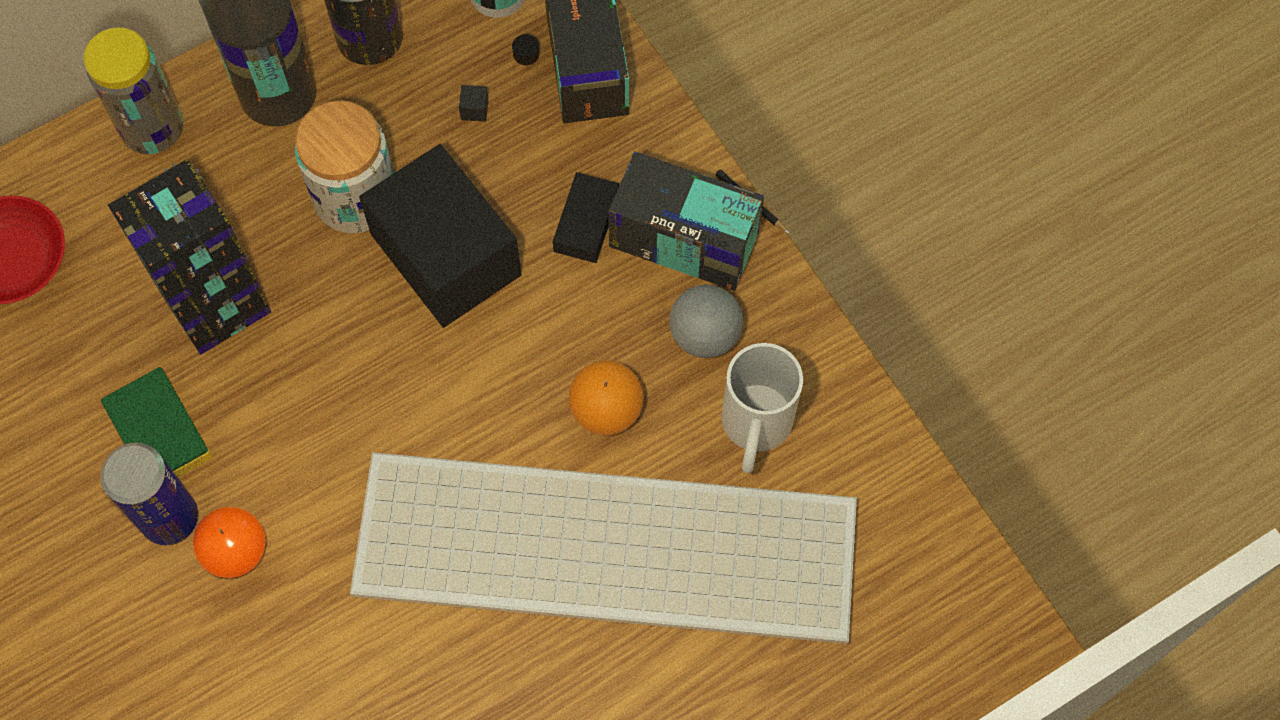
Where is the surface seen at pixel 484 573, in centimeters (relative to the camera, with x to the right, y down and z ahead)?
(-13.5, 18.6, 159.9)

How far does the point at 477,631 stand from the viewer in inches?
62.84

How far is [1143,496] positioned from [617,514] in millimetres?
942

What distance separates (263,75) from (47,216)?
246 mm

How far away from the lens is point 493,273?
5.485 feet

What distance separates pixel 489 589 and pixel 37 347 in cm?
48.3

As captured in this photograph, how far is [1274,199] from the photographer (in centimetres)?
245.0

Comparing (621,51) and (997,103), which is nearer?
(621,51)

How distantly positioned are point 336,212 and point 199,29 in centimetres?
69.2

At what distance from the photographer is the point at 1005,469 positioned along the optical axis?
2.311 meters

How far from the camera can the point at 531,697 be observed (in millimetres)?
1576

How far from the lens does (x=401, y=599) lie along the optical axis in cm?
159.7

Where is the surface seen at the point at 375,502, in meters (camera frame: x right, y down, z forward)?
(-0.234, 0.126, 1.624)

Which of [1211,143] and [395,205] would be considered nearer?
[395,205]

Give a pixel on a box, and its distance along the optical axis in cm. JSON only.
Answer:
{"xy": [684, 220], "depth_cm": 165.4}

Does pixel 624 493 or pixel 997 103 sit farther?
pixel 997 103

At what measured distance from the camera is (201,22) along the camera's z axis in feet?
7.407

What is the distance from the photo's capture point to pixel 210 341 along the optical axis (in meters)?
1.678
